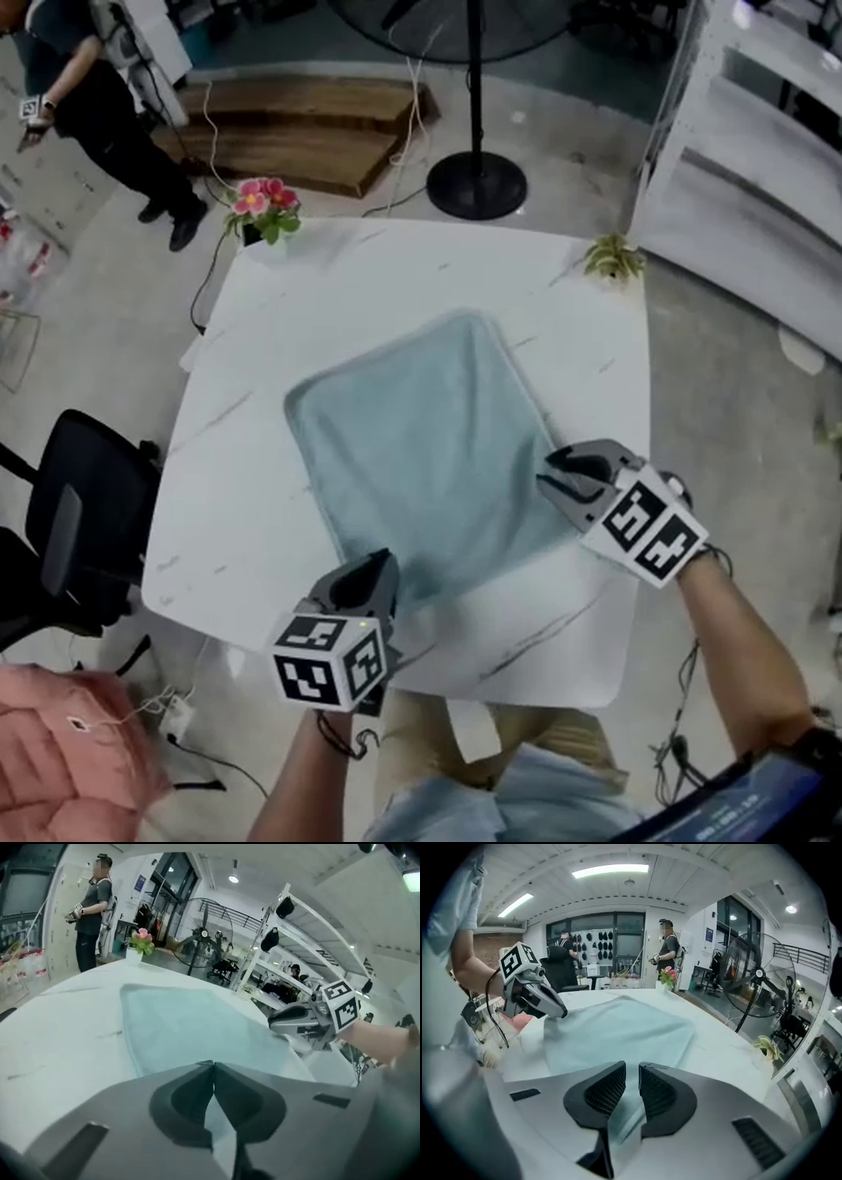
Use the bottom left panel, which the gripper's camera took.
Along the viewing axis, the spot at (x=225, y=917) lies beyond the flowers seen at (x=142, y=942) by 66.6 centimetres.
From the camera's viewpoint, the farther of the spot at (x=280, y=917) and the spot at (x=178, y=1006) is the spot at (x=280, y=917).
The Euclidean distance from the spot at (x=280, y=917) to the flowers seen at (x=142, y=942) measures 127.8 centimetres.
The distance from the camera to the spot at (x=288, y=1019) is 21.5 centimetres.
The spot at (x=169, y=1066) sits 14.7 centimetres from the camera.
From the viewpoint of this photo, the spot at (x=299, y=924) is 106.6 centimetres away.
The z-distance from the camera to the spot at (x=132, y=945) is 36.0 centimetres.
